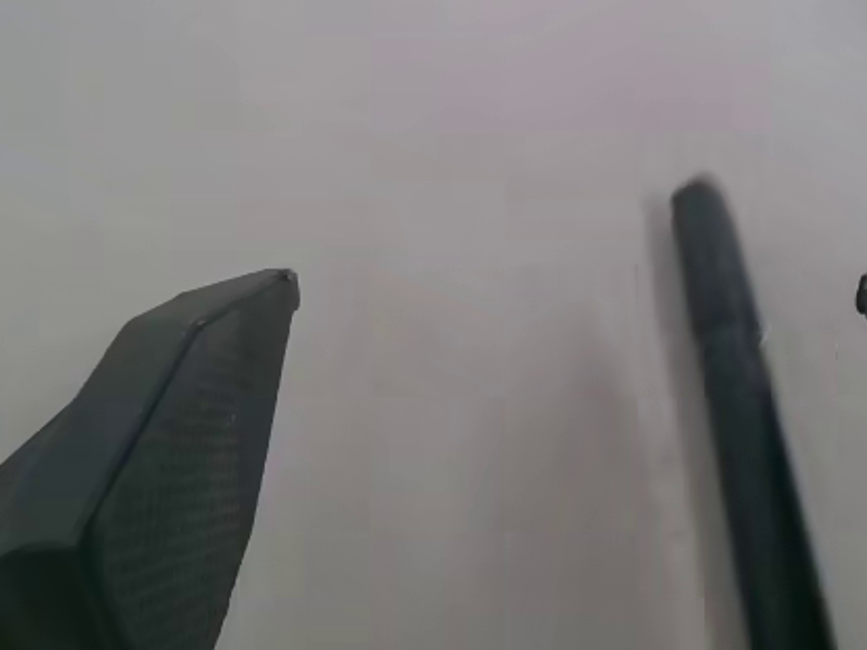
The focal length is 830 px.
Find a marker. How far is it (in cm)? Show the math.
Location: (734, 396)
Endpoints: (717, 464), (787, 450)
Size in the image = √((787 - 717)² + (464 - 450)²) = 71 px
True size ≈ 1.1 cm
Distance = focal length · true size / size in the image = 830 · 1.1 / 71 = 12.9 cm
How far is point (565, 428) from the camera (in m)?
0.12
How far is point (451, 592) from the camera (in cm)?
10.1
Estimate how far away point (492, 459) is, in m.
0.12
